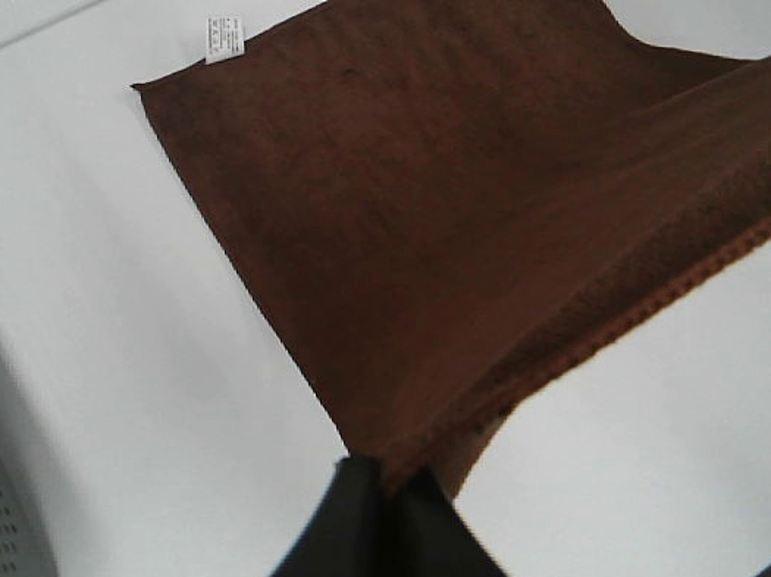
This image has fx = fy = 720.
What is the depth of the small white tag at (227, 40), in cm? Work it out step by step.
Physical size ≈ 2.7 cm
Edges: (206, 40), (244, 40)
Size in pixels = 244 − 206 = 38 px
Distance from the camera = focal length × physical size / size in pixels = 720 × 2.7 / 38 = 51.2 cm
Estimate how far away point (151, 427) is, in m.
0.450
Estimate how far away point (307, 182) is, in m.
0.485
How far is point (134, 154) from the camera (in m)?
0.493
